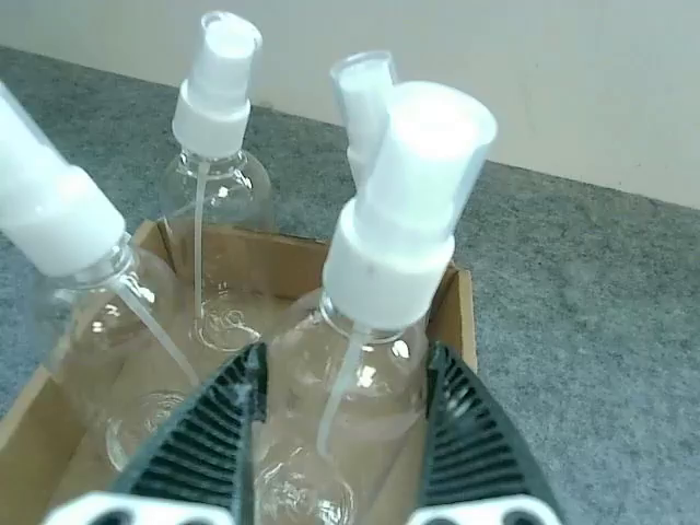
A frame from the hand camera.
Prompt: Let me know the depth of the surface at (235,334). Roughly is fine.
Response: About 23 centimetres.

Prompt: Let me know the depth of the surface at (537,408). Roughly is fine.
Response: About 23 centimetres.

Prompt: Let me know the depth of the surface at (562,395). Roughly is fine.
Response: About 23 centimetres.

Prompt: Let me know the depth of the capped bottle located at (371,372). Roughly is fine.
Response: About 11 centimetres.

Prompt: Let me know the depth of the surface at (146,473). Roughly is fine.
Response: About 8 centimetres.

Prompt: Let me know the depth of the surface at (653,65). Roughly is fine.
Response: About 31 centimetres.

